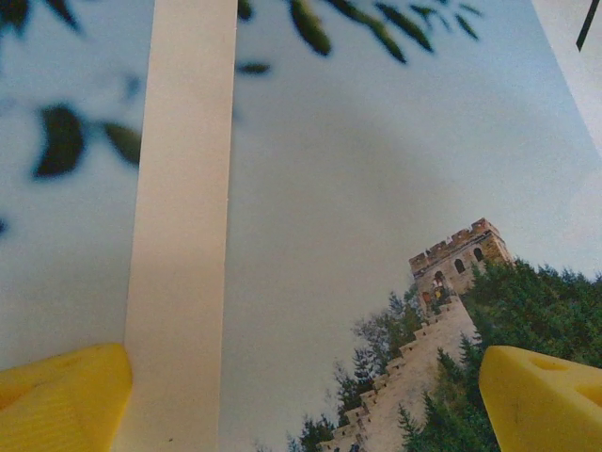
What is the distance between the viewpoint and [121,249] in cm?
10.0

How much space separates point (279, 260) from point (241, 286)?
0.014m

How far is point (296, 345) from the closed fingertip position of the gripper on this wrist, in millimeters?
17

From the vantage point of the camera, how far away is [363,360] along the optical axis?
0.116 m

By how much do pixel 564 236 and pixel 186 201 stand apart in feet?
0.482

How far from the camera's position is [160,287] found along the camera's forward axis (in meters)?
0.101

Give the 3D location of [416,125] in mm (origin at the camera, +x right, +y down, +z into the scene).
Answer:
(43, -37, 136)

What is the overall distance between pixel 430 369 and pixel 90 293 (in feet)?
0.345

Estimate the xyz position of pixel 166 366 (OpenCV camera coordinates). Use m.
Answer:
(-0.035, 0.037, 0.098)

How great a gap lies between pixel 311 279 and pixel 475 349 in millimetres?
65

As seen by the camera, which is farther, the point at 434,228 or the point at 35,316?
the point at 434,228

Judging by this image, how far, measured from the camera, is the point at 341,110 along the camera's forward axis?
0.127m

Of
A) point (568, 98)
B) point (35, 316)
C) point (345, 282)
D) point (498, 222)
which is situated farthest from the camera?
point (568, 98)

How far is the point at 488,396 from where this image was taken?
9.1 cm

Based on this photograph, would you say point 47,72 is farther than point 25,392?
Yes

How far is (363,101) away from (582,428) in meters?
0.107

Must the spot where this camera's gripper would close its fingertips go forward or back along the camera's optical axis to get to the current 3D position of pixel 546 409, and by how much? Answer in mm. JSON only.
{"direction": "back", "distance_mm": 23}

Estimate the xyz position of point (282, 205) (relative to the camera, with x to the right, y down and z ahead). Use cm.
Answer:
(-0.5, -0.7, 11.6)

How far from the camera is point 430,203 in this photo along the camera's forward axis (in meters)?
0.132

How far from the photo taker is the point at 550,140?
15.6 centimetres

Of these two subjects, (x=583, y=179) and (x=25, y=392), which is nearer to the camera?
(x=25, y=392)

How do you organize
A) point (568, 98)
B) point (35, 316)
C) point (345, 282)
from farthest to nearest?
point (568, 98) > point (345, 282) > point (35, 316)

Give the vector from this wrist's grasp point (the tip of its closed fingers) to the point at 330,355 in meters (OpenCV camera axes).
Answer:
(0.008, 0.004, 0.019)

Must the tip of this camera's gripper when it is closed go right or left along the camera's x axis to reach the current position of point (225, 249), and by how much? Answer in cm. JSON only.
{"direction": "left", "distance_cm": 2.3}

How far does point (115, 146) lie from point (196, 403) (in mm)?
74

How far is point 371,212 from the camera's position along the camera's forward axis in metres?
0.125

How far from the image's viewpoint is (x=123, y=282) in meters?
0.099
